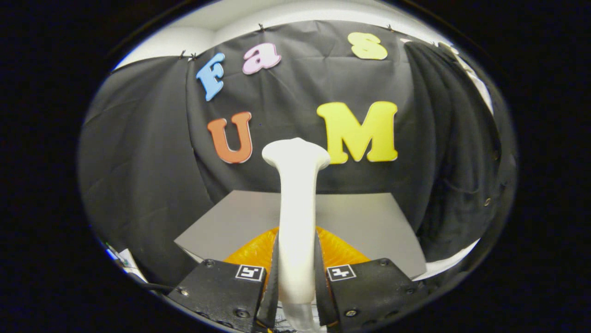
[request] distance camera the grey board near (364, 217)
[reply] Estimated at 29.9 cm.
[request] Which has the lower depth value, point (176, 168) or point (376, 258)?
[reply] That's point (376, 258).
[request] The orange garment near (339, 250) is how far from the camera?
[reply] I'd estimate 9.3 cm.
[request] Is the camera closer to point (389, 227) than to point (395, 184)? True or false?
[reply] true
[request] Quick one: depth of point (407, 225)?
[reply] The camera is 23.6 cm from point (407, 225).
